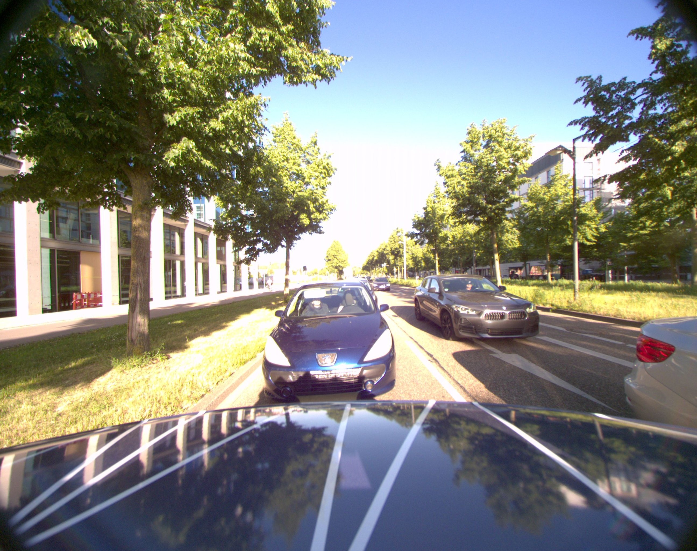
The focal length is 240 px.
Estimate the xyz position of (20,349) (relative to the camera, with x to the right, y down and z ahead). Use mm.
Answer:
(-8657, 1858, 6422)

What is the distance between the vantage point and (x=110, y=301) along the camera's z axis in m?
14.8

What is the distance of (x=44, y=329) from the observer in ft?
28.5

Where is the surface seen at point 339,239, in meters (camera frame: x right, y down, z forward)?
(-2.84, -10.39, 64.84)

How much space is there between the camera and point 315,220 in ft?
43.0

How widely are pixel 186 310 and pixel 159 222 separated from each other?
920cm

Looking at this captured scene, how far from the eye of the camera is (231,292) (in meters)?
29.7

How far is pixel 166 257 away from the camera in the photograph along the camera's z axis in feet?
71.3

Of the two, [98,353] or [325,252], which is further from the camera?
[325,252]

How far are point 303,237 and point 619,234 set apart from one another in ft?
109

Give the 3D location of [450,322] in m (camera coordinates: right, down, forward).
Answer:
(2.17, 0.95, 5.29)

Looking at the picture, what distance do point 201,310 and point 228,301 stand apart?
482 centimetres

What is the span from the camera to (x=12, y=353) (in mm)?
6068

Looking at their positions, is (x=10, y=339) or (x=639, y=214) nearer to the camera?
(x=10, y=339)

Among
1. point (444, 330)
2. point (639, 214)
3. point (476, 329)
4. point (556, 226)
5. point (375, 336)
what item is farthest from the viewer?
point (556, 226)

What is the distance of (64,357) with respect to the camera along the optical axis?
549 centimetres

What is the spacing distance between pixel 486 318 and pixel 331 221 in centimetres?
998

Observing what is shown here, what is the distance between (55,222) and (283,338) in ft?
62.6

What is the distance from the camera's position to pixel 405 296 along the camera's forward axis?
18.8m

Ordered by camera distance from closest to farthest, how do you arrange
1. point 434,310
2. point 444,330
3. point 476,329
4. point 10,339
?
point 476,329
point 444,330
point 434,310
point 10,339

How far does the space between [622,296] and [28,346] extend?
2361 cm

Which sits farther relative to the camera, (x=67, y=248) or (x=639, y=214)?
(x=639, y=214)

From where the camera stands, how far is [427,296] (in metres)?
6.48
